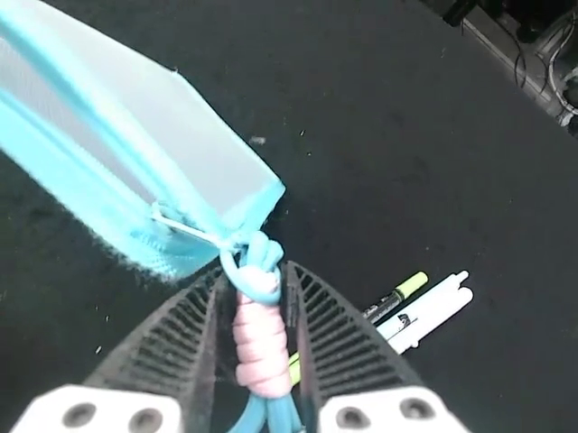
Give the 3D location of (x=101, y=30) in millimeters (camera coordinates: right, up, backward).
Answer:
(-139, 138, -315)

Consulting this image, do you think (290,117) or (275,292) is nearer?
(275,292)

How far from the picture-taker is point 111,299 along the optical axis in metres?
0.269

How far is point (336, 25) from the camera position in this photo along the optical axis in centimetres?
36.1

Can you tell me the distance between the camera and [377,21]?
37.1cm

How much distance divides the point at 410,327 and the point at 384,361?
0.228 meters

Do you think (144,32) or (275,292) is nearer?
(275,292)

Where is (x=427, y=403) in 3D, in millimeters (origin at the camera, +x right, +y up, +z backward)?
(27, -36, -77)

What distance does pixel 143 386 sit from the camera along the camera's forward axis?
0.080 m

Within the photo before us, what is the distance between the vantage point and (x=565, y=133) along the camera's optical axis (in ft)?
1.247

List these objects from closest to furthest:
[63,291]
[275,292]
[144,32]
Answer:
1. [275,292]
2. [63,291]
3. [144,32]

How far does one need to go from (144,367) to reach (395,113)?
1.028 feet

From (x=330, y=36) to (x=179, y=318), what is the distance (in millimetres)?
319

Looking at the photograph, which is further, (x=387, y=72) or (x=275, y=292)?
(x=387, y=72)

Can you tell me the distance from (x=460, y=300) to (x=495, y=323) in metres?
0.034

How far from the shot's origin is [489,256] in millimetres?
331

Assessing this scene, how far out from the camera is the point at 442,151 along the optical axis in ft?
1.141

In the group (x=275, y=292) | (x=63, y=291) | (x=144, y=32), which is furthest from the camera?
(x=144, y=32)

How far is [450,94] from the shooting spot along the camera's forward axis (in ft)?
1.197

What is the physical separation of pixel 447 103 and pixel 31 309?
356 mm

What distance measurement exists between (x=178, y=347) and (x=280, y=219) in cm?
21.6

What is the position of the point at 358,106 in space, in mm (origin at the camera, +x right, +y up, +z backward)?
(63, 87, -343)

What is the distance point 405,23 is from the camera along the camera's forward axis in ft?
1.236
